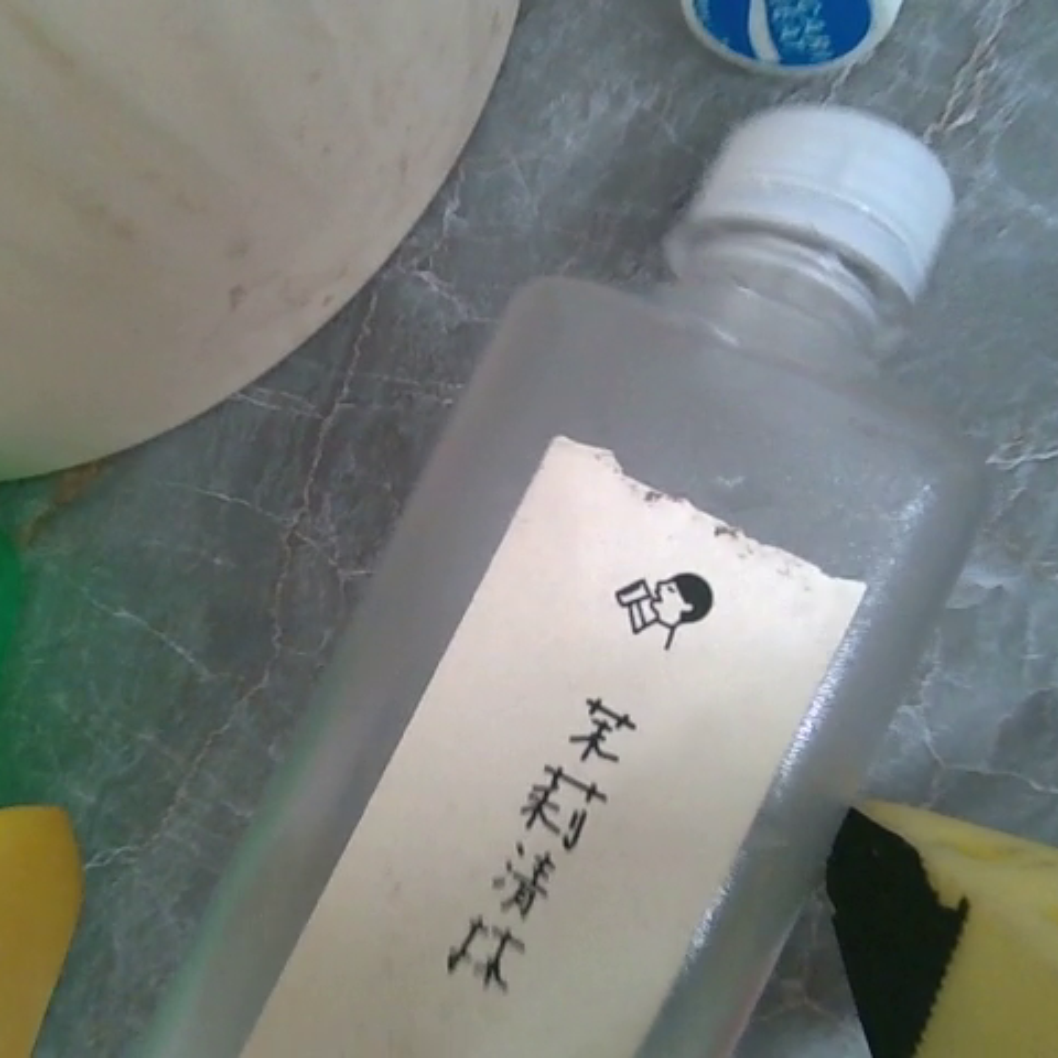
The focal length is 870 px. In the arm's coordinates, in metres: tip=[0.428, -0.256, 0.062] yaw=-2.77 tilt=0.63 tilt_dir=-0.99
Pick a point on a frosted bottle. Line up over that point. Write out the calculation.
Frosted bottle: pixel (616, 728)
Where the gripper would land: (439, 851)
Gap right in the image ≈ 0.019 m
Gap up in the image ≈ 0.014 m
Image right, in the arm's axes = (cos(yaw), sin(yaw)) = (cos(-2.77), sin(-2.77)) = (-0.932, -0.363)
Image up, in the arm's axes = (-sin(yaw), cos(yaw)) = (0.363, -0.932)
Move = gap right · image right + gap up · image up = 0.019 · (-0.932, -0.363) + 0.014 · (0.363, -0.932) = (-0.013, -0.020) m
Target = tip + move = (0.428, -0.256) + (-0.013, -0.020) = (0.415, -0.276) m
Length of the move = √((-0.013)² + (-0.020)²) = 0.024 m
Lined up to begin with (within 0.02 m)? 0.024 ≥ 0.02, so no
